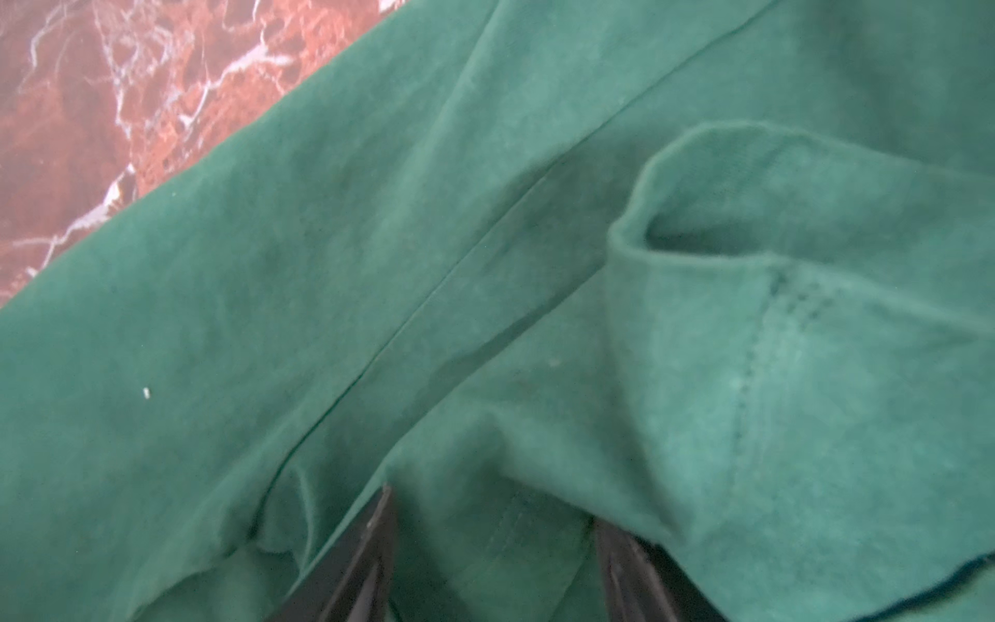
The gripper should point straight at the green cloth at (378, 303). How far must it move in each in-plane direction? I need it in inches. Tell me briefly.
Translate 1.4 inches left and 1.6 inches up.
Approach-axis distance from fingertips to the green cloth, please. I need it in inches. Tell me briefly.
Approx. 1.4 inches.
